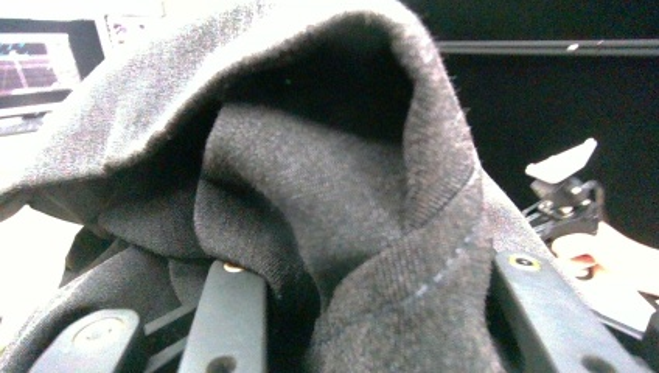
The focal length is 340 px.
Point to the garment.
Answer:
(327, 193)

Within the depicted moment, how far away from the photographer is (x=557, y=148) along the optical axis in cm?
96.7
